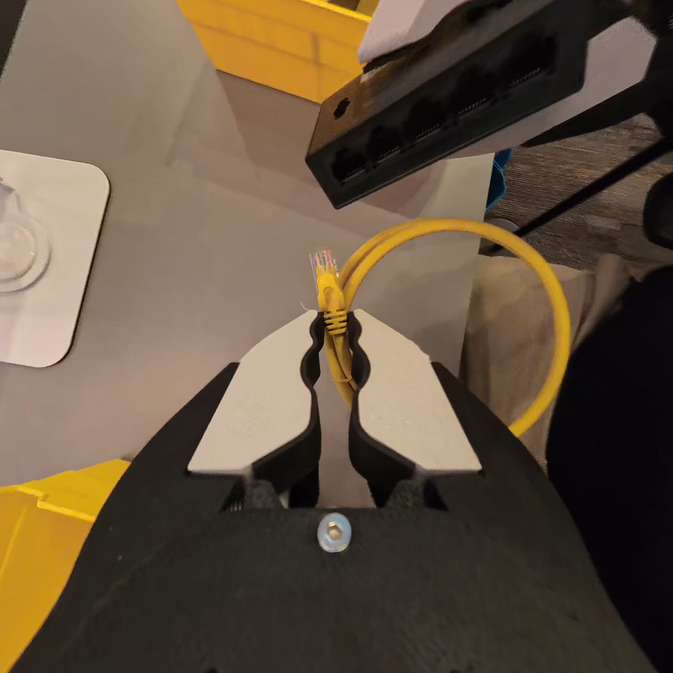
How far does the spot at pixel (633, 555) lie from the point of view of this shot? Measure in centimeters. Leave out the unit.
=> 20.5
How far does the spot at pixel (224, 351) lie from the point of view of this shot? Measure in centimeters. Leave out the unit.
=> 29.8
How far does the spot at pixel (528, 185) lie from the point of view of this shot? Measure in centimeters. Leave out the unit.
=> 103.1
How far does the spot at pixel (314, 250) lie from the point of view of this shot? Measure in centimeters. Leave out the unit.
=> 30.7
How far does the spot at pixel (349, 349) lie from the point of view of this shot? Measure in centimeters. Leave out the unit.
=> 13.8
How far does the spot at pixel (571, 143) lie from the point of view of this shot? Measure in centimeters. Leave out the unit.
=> 105.1
